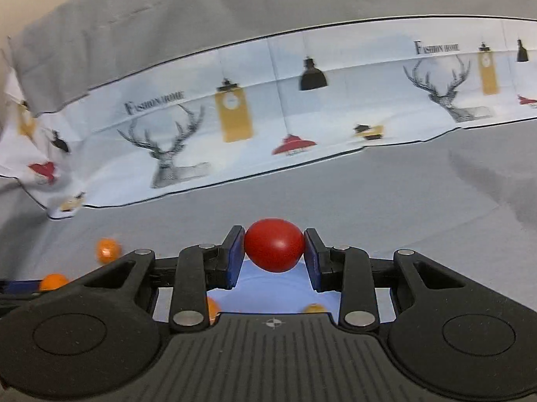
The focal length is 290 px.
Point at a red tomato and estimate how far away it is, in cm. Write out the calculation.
Position in the image: (274, 242)
Edge pixels: (262, 268), (285, 220)
Apparent span = sqrt((285 - 262)^2 + (268 - 220)^2) = 53 px
Physical span: about 2.5 cm
Distance from the camera = focal length * physical span / apparent span = 290 * 2.5 / 53 = 13.7 cm
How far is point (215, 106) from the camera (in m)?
0.57
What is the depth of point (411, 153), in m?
0.44
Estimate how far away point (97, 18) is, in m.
0.47
